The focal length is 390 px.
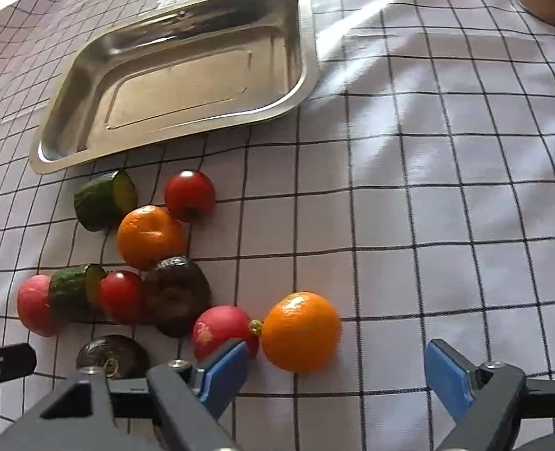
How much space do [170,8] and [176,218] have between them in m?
0.24

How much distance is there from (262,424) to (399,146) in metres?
0.20

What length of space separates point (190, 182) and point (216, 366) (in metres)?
0.16

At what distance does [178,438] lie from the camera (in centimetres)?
6.4

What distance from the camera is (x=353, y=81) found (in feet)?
0.95

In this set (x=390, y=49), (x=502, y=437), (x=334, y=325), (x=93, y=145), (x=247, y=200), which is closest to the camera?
(x=502, y=437)

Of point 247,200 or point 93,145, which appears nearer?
point 247,200

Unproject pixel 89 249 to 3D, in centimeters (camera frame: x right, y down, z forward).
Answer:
(-14.5, 1.6, 27.8)

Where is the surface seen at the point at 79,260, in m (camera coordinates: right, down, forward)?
(-0.153, 0.024, 0.276)

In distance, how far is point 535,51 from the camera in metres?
0.27

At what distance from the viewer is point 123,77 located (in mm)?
363

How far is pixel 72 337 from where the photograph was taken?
0.820 feet

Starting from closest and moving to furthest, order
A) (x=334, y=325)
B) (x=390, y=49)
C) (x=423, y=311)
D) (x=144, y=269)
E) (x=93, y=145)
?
(x=334, y=325)
(x=423, y=311)
(x=144, y=269)
(x=390, y=49)
(x=93, y=145)

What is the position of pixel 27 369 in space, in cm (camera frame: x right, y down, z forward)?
(-14.1, 7.4, 17.6)

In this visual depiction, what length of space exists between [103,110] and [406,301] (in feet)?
1.05

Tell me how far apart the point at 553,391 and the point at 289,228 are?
190mm

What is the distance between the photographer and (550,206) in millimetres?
212

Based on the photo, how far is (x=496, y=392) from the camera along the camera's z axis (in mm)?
69

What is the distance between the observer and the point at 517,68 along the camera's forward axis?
0.27 meters

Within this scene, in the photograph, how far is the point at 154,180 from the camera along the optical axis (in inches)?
11.46

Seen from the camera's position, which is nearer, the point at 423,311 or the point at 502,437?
the point at 502,437

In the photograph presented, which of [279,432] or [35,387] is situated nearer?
[279,432]

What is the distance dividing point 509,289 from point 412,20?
251 millimetres
